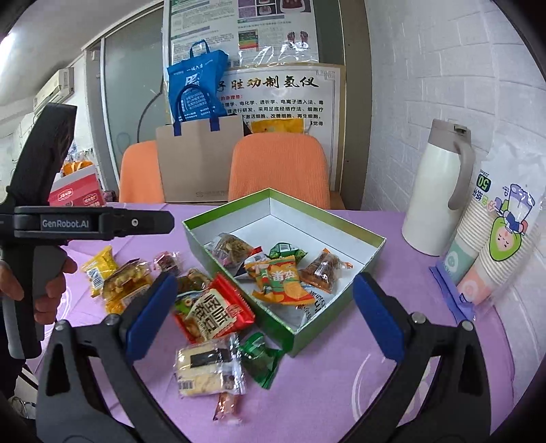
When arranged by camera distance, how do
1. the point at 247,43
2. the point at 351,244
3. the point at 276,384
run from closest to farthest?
the point at 276,384, the point at 351,244, the point at 247,43

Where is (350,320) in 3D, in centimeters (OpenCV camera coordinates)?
(11.8, 14.3, 24.1)

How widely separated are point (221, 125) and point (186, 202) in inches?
15.80

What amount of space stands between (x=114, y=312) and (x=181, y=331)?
10.1 cm

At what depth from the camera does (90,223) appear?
9.2 centimetres

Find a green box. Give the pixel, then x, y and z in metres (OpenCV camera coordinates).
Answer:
(375, 240), at (0.176, 0.041, 0.294)

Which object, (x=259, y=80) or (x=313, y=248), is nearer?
(x=313, y=248)

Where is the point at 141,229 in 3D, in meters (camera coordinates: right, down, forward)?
(-0.089, 0.011, 0.134)

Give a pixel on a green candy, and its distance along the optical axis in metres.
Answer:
(261,360), 0.180 metres

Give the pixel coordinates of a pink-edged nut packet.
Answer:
(230, 248)

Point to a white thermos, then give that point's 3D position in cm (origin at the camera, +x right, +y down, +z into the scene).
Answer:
(437, 191), at (30.8, -4.2, 27.6)

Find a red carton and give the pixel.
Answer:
(77, 192)

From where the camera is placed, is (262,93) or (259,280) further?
(262,93)

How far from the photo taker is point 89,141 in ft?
4.072

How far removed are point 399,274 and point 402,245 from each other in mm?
93

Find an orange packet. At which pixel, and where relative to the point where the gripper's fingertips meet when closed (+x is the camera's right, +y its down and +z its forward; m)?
(282, 281), offset (0.022, 0.047, 0.123)

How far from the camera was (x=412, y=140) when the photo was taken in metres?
0.510

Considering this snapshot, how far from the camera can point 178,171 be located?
0.895 meters

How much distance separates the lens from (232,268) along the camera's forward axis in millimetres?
311

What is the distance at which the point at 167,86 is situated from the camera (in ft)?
3.122

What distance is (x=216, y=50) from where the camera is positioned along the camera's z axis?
29.14 inches

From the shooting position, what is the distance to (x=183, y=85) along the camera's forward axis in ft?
2.757

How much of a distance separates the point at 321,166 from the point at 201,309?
2.091 feet
